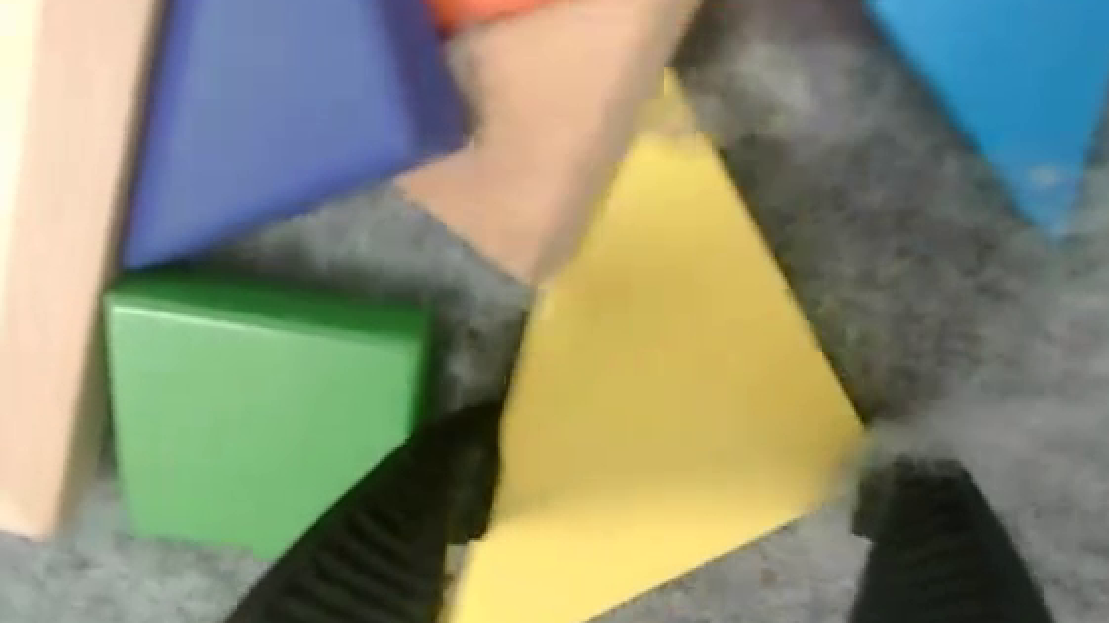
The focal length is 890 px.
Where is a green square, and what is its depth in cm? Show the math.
Position in the image: (259, 410)
Opposite edges: (109, 391), (401, 442)
Apparent size = √((401 − 109)² + (442 − 391)²) = 296 px
Physical size ≈ 3.5 cm
Depth = focal length × physical size / apparent size = 890 × 3.5 / 296 = 10.5 cm
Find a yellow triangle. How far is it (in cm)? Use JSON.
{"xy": [663, 388], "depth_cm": 10.8}
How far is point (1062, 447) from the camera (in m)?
0.12
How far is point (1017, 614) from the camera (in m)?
0.09
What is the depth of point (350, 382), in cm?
10.6
